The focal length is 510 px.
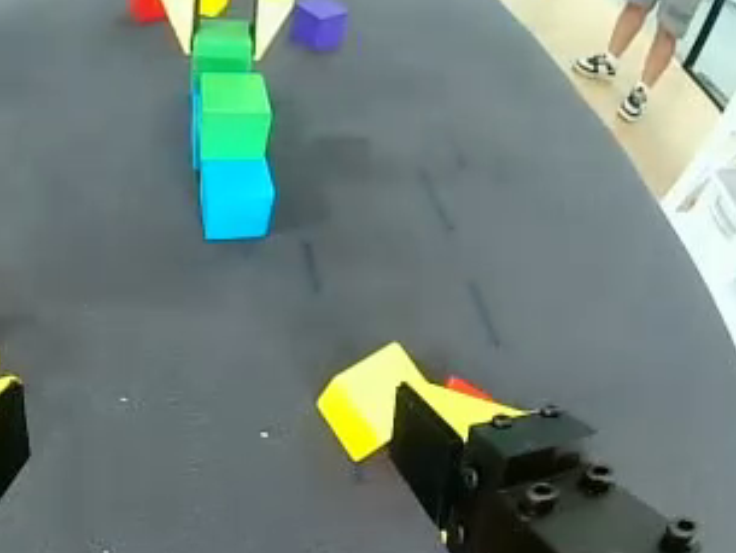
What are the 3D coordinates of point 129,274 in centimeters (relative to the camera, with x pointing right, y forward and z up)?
(-10.6, 21.1, 0.0)

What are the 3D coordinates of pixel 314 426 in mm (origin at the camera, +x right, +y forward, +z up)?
(-19, 198, -60)

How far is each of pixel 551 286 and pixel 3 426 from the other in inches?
10.33

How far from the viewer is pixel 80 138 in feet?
0.809

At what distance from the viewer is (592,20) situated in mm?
2593

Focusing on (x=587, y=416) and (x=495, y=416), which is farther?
(x=587, y=416)

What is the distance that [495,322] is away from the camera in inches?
9.88

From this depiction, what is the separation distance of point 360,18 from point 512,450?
409 mm

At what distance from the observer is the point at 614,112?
6.407 ft

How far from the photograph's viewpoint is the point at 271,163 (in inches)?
10.76

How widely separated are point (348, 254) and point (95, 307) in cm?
12.2

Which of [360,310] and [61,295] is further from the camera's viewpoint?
[360,310]

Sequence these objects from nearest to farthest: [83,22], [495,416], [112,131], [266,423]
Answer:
[495,416] < [266,423] < [112,131] < [83,22]

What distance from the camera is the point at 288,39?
0.353 meters

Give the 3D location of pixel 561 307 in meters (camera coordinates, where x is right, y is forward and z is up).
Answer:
(0.108, 0.269, -0.019)

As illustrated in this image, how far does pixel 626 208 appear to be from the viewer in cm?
33.8

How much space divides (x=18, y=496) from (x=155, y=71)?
0.889 feet

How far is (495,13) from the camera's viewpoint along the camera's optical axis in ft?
1.572

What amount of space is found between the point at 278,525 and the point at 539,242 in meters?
0.208

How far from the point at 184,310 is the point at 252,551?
0.349 ft

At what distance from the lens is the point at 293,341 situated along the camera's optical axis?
217 mm

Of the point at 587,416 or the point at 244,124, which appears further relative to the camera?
the point at 587,416

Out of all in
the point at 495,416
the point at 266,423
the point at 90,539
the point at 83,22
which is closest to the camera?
the point at 495,416
